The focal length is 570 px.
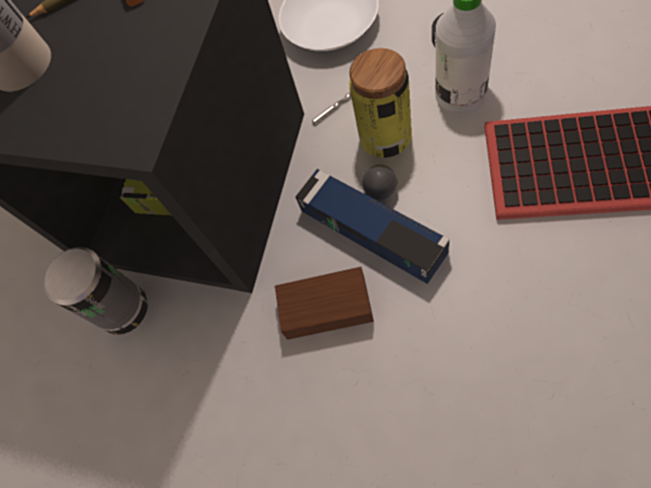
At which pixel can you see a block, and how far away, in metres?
(323, 303), 0.630 metres

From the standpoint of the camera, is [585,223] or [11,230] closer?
[585,223]

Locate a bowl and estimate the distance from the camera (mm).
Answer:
[325,21], 840 mm

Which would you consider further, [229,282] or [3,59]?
[229,282]

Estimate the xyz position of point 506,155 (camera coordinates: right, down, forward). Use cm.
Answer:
(21.2, -10.4, 68.6)

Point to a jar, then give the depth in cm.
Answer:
[381, 102], 62.9 cm

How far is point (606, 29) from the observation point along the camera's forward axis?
75.7 cm

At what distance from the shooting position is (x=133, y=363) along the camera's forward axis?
672 millimetres

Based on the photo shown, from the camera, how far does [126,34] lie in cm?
50.4

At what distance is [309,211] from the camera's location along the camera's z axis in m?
0.699

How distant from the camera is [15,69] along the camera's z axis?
48.0 cm

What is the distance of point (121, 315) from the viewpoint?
0.648 m

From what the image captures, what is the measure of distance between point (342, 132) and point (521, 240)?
0.265 metres

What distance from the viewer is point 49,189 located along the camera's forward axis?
2.116ft

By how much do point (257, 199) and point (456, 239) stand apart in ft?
0.769

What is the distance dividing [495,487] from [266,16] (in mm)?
528

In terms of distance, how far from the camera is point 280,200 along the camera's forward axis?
2.399ft

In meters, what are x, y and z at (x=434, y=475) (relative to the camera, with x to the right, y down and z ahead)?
(0.107, 0.228, 0.571)

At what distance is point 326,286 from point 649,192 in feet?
1.199
